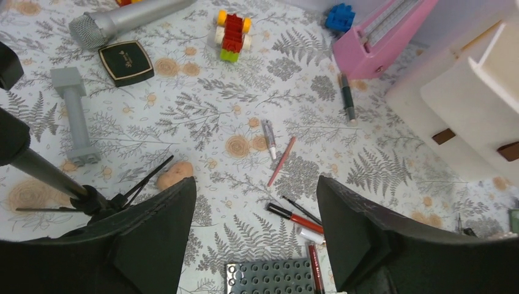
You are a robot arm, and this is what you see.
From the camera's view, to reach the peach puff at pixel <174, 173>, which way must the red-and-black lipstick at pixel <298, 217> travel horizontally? Left
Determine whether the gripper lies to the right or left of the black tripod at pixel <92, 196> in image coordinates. Right
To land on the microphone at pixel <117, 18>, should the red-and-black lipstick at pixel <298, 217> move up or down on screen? Up
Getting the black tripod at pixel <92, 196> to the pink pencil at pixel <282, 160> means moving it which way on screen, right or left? Right
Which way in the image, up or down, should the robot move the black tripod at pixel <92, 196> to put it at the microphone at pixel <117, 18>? Up
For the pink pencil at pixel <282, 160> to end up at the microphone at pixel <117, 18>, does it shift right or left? Left
